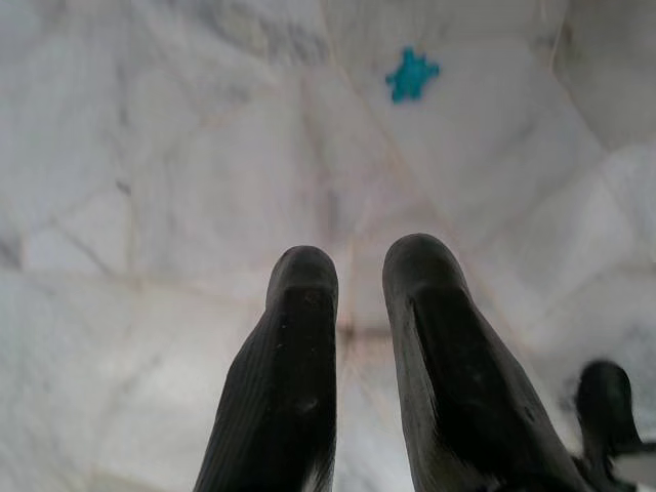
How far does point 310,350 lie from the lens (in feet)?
0.21

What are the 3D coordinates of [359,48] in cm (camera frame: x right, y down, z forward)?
(4.9, -34.1, 72.8)

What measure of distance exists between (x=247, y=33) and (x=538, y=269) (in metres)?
0.65

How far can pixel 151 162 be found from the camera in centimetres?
73.9

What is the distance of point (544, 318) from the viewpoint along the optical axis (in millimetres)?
641

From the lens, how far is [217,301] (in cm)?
69.4

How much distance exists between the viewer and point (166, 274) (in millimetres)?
704

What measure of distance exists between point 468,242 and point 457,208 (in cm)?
5.8

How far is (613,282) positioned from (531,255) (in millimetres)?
129

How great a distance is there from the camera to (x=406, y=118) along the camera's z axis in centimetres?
70.4

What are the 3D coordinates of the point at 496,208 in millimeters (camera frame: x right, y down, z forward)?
(268, -55, 669)

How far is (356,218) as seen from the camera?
689 mm

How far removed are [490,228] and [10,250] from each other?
843mm

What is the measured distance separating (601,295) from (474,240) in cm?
21.0

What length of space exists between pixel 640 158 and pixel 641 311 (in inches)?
9.69

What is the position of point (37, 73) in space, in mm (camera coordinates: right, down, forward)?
(-607, -349, 850)

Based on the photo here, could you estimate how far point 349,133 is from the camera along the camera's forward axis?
709 mm

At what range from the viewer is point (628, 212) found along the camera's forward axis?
653 millimetres
